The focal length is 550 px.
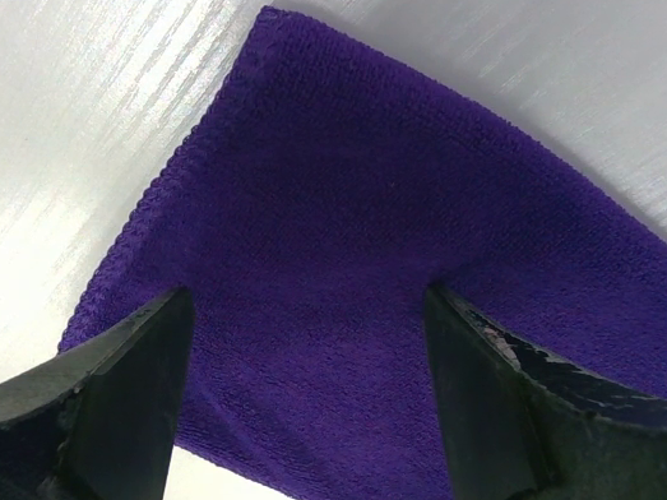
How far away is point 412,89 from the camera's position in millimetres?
118

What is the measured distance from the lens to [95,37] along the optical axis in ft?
0.39

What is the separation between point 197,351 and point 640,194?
12.5 cm

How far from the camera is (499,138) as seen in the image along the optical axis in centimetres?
12.2

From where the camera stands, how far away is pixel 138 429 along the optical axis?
0.10 metres

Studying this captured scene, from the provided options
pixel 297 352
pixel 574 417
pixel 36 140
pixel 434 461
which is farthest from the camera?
pixel 434 461

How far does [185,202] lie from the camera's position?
0.448 ft

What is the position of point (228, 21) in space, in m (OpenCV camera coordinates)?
(-0.023, -0.049, 0.116)

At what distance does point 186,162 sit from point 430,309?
0.230 ft

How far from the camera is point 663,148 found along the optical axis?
0.12m

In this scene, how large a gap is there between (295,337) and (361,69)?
0.08 metres

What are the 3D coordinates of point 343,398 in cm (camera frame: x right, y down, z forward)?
(0.3, 4.6, 17.4)

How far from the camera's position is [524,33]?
112 millimetres

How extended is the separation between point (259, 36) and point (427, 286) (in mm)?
75

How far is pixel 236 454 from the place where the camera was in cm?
18.7

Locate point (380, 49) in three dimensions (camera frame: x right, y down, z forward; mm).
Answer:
(10, -43, 116)

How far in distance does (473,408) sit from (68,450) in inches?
2.73

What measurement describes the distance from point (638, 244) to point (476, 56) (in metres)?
0.06

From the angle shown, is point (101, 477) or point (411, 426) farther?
point (411, 426)

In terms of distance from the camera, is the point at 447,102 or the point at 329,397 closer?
the point at 447,102

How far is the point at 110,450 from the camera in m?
0.09

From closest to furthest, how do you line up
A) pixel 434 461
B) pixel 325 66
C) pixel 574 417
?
pixel 574 417, pixel 325 66, pixel 434 461

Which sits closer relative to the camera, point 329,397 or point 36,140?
point 36,140
